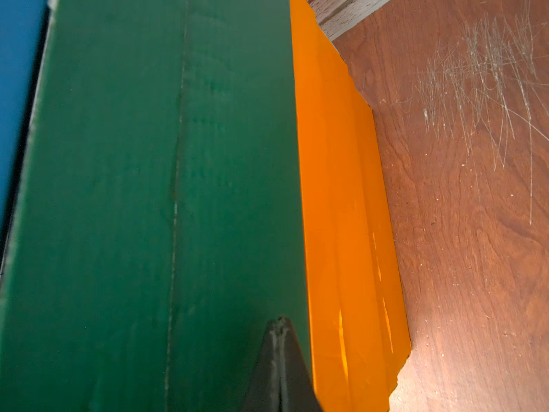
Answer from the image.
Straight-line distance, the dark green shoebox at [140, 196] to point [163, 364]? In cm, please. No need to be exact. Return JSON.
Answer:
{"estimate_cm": 5}
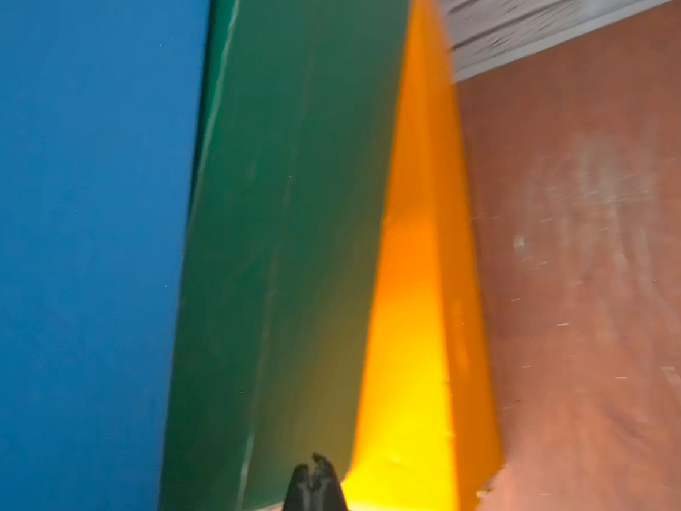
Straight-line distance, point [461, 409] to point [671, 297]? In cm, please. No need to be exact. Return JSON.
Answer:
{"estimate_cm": 27}
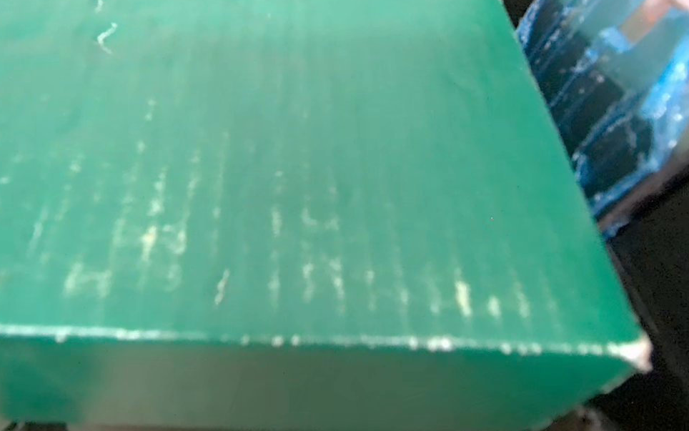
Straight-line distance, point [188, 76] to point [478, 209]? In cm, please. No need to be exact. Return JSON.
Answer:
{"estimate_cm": 5}
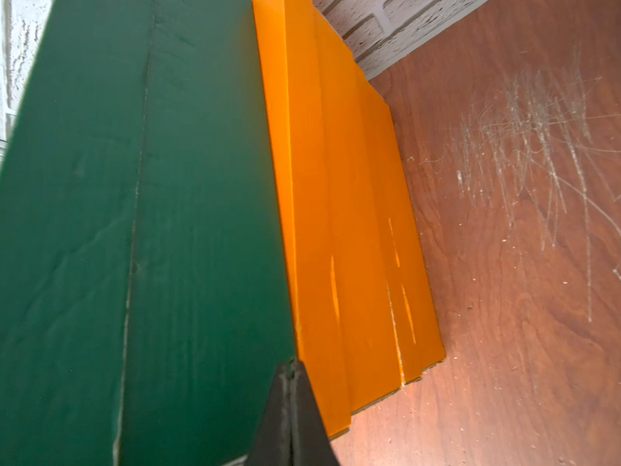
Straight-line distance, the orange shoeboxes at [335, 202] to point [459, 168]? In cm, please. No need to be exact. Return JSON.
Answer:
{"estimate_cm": 22}
